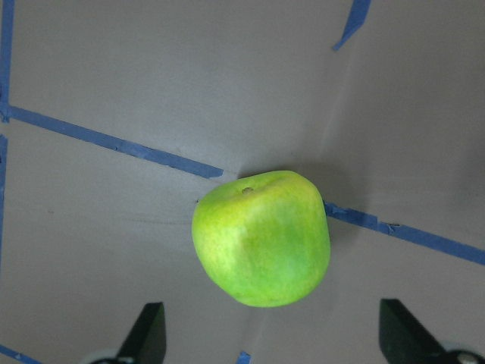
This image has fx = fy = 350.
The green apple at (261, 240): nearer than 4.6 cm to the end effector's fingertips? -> yes
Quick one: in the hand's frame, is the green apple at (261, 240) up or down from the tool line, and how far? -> 2.5 cm up
